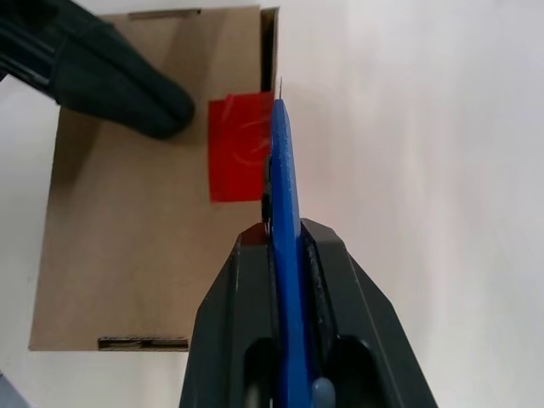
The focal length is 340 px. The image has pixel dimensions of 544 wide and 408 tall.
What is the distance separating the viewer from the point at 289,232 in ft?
0.242

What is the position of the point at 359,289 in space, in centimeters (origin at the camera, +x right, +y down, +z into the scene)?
(1.8, 1.7, 6.4)

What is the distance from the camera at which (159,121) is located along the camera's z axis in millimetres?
128

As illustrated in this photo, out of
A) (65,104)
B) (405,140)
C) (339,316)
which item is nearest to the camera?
(339,316)

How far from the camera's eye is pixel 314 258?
0.071 m

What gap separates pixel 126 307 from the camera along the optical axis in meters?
0.121

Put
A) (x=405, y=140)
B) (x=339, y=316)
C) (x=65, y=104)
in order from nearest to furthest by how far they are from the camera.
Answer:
(x=339, y=316) → (x=65, y=104) → (x=405, y=140)

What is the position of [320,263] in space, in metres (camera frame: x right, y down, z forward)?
(0.011, 0.013, 0.068)

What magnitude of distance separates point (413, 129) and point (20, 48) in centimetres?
20.1

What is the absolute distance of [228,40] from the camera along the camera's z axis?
0.148m

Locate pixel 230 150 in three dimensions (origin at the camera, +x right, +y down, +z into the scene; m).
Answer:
(-0.014, -0.020, 0.135)

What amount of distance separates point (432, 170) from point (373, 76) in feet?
0.236

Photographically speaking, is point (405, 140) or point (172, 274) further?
point (405, 140)

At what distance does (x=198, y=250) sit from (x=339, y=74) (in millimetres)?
159

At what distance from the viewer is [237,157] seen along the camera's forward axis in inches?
5.28

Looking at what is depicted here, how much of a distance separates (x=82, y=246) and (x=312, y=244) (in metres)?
0.097

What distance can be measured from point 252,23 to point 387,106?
108 mm

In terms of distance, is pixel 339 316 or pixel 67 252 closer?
pixel 339 316

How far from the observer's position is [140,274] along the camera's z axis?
0.124 m

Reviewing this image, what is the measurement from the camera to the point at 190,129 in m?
0.138

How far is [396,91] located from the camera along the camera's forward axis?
0.217 m

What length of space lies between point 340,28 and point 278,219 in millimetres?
201

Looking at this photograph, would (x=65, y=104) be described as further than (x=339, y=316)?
Yes
